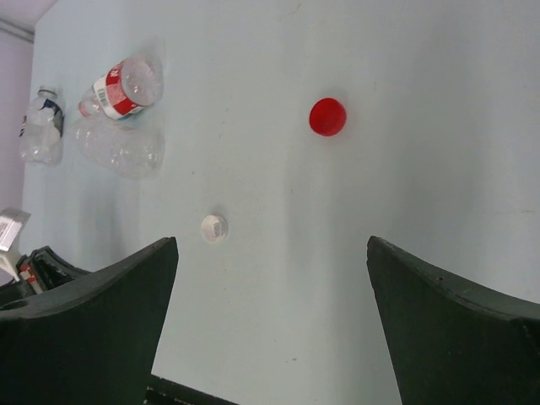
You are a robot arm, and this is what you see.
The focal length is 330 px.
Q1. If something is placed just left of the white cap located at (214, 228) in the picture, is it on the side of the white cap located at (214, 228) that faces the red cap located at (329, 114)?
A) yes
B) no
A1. B

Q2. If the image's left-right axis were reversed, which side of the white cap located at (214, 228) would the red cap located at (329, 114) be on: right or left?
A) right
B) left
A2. B

